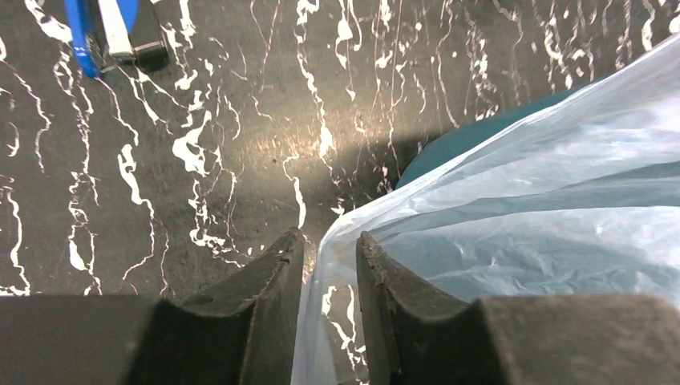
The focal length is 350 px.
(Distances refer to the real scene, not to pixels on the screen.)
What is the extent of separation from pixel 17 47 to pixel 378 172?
32.6 cm

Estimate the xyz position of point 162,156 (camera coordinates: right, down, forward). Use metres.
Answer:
(-0.152, -0.035, 0.306)

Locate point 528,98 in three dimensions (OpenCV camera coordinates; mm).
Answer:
(222, -111, 391)

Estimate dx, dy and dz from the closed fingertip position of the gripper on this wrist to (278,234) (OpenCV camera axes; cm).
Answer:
(-5.0, 1.9, 18.4)

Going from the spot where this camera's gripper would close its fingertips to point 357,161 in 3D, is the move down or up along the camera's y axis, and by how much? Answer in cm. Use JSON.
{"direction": "up", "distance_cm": 5.2}

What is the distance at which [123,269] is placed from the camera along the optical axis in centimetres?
30.3

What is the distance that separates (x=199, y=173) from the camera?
31.4cm

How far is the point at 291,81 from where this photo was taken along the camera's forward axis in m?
0.329

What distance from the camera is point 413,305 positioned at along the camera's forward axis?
0.233 ft

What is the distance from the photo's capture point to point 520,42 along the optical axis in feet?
1.262

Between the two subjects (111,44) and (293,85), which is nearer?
(111,44)

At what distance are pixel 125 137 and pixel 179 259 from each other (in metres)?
0.117

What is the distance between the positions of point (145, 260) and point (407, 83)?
0.994ft

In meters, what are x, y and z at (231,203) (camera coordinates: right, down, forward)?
(-0.095, 0.007, 0.322)

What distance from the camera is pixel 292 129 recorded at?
0.331 metres

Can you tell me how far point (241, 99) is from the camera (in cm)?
31.9

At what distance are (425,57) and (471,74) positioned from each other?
5.7 centimetres

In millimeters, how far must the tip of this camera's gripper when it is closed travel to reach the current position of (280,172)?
192

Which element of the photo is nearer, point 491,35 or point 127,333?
point 127,333

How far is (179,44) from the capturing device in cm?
30.4

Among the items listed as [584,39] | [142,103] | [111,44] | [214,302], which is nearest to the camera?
[214,302]

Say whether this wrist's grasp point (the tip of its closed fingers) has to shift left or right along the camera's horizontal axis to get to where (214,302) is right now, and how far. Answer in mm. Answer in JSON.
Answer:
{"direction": "left", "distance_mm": 23}

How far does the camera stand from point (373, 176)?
35.2cm

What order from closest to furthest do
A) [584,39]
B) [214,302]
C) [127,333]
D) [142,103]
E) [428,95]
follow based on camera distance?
[127,333] → [214,302] → [142,103] → [428,95] → [584,39]

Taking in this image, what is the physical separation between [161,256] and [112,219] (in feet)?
0.170

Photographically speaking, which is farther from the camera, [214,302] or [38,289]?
[38,289]

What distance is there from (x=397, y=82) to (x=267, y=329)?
1.080 feet
